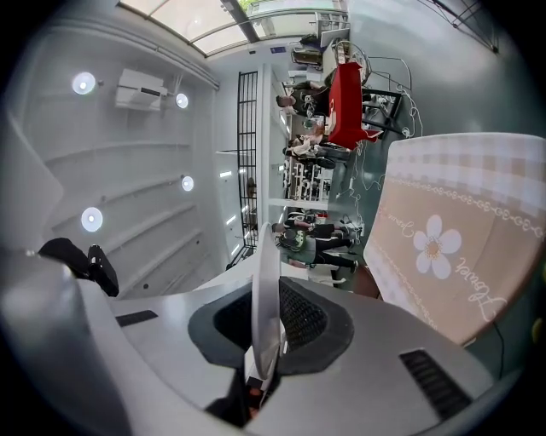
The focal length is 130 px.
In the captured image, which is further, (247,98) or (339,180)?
(247,98)

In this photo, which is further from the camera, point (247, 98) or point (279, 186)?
point (279, 186)

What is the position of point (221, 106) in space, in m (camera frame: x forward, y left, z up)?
(4.255, 2.243, 4.527)

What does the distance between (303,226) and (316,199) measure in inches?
119.06

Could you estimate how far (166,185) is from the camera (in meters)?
4.227

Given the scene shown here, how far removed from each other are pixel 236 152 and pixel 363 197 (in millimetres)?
5337

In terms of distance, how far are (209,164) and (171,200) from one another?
90.86 inches

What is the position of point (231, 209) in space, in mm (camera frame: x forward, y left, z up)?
(6897, 2377, 205)

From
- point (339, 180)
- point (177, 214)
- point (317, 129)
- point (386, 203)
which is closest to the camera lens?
point (386, 203)

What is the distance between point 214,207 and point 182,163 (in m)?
2.535

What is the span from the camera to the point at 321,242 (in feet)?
6.971

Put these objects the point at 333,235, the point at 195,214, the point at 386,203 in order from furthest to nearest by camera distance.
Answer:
the point at 195,214, the point at 333,235, the point at 386,203

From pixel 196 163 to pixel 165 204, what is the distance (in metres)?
2.349

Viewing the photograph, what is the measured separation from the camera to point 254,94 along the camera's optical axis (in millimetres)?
3799

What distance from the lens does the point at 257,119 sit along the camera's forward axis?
13.197ft

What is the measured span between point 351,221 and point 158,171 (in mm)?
6387

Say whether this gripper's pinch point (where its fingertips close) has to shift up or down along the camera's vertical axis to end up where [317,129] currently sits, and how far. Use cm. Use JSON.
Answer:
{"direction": "up", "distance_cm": 109.5}

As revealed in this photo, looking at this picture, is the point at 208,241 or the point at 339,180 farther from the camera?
the point at 208,241

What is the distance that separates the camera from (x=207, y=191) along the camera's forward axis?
5765 mm

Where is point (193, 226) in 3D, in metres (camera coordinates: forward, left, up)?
(5.689, 4.006, -0.620)

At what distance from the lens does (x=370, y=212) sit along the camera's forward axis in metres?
1.662

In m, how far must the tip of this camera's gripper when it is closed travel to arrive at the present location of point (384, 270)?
0.628

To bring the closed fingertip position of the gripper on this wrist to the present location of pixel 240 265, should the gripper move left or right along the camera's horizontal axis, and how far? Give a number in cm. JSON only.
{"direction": "left", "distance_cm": 87.0}

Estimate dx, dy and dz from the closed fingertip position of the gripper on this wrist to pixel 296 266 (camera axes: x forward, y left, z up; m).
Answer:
(1.985, -0.386, -0.854)

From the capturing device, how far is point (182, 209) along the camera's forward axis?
5071 millimetres

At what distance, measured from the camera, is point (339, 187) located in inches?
137.91

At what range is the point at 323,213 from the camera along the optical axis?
15.834 feet
